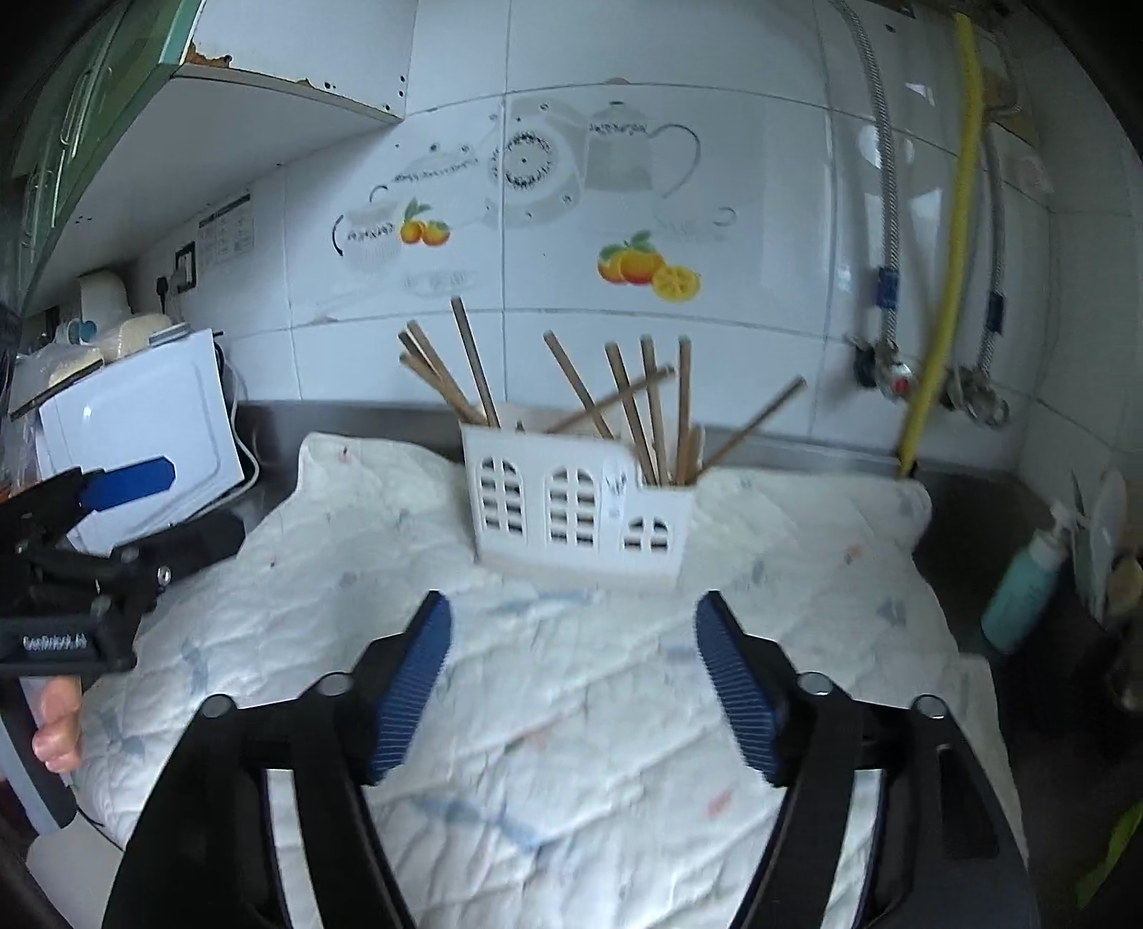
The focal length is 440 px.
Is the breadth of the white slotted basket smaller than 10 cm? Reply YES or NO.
NO
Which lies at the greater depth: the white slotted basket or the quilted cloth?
the white slotted basket
